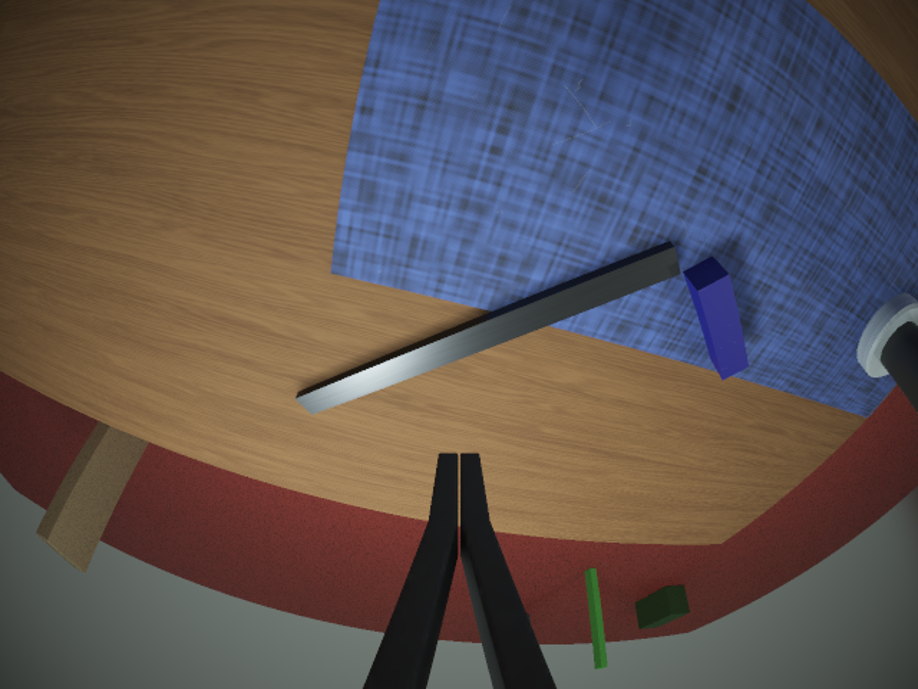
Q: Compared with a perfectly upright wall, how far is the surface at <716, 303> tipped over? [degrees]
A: Around 90 degrees.
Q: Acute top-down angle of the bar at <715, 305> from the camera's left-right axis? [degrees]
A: Around 55 degrees.
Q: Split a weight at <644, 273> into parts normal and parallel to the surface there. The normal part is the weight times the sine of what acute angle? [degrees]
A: Around 90 degrees.
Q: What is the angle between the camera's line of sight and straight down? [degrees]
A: Around 39 degrees.
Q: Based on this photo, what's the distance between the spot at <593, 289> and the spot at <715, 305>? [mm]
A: Around 80 mm.
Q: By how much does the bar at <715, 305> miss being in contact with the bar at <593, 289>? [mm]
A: Around 6 mm.
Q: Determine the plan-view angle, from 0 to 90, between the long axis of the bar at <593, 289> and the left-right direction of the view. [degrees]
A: Around 28 degrees.
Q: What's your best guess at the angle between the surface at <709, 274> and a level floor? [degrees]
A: Around 89 degrees.
